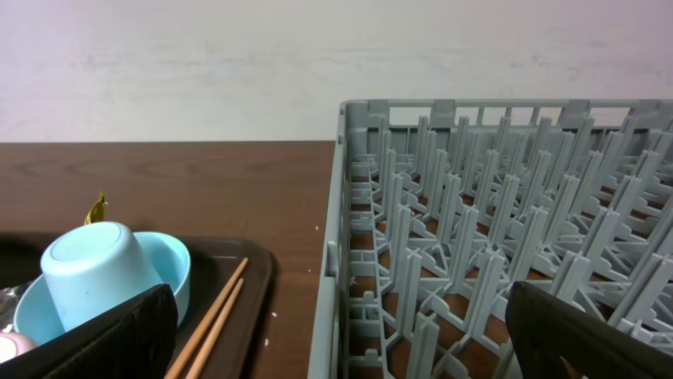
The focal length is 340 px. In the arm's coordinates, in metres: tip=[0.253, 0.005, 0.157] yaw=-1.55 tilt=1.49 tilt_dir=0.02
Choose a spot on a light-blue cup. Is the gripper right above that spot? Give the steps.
Light-blue cup: pixel (99, 273)
Spot straight below the gripper: below the picture
Offset right in the picture ≈ -0.163 m
Offset up in the picture ≈ 0.105 m
Picture right, in the arm's axes = (cos(yaw), sin(yaw)) = (cos(-1.55), sin(-1.55)) = (0.021, -1.000)
Picture up, in the arm's axes = (-sin(yaw), cos(yaw)) = (1.000, 0.021)
Move = offset right * picture right + offset up * picture up = -0.163 * (0.021, -1.000) + 0.105 * (1.000, 0.021) = (0.102, 0.165) m
Goal = tip + move = (0.253, 0.005) + (0.102, 0.165) = (0.355, 0.170) m
Length of the move = sqrt(0.102^2 + 0.165^2) = 0.194 m
Lined up (within 0.02 m)? 0.194 >= 0.02, so no
